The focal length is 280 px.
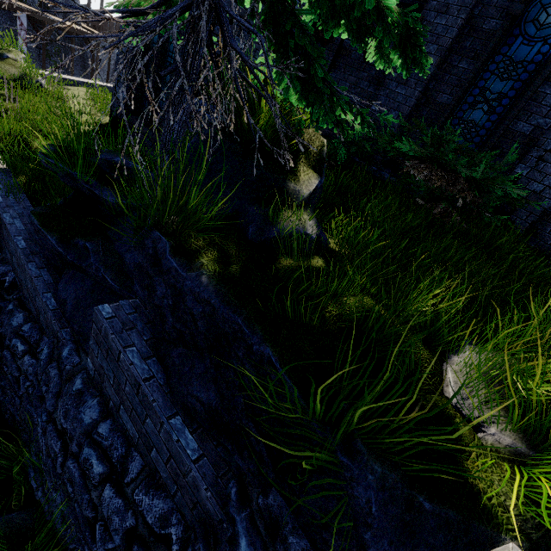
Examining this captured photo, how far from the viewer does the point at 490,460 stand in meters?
1.82

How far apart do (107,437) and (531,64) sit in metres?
9.77

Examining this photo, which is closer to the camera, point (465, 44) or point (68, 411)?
point (68, 411)

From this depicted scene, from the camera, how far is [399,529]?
142 cm

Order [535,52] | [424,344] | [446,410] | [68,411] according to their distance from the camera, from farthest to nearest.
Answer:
1. [535,52]
2. [68,411]
3. [424,344]
4. [446,410]

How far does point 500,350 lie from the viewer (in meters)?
2.25

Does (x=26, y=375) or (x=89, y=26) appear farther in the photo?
(x=89, y=26)

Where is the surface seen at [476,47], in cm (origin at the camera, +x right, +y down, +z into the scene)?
(459, -520, 629)

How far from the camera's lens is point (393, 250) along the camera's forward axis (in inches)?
159

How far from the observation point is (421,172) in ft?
14.1

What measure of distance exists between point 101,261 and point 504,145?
8455mm

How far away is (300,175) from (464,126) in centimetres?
573

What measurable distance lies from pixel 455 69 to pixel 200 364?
8663mm

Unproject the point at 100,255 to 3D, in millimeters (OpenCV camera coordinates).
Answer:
(-2465, -285, 3877)

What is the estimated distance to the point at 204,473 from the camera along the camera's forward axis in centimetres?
193

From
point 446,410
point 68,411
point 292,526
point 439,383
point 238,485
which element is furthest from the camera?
point 68,411

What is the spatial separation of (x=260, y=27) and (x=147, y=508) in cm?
429

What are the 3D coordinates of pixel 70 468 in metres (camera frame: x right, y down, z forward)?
(-2.03, 1.91, 2.72)

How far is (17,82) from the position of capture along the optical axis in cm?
990

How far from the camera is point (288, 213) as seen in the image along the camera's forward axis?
9.61 feet

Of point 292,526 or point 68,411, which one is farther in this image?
point 68,411

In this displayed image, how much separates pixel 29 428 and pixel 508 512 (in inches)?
205

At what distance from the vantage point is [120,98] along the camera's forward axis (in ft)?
8.33
